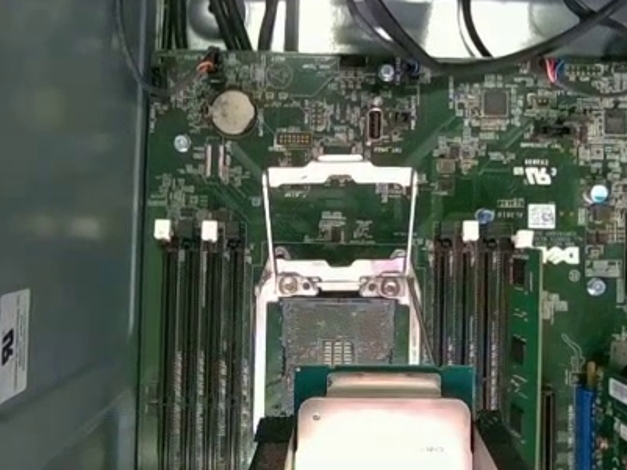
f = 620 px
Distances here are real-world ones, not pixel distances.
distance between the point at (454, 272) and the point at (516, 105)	8.5 cm
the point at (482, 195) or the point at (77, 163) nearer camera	the point at (77, 163)
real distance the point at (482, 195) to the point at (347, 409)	16.4 cm
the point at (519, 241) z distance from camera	26.6 cm
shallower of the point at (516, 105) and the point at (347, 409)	the point at (347, 409)
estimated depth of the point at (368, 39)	29.9 cm
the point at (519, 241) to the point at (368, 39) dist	12.2 cm
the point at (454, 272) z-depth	28.4 cm
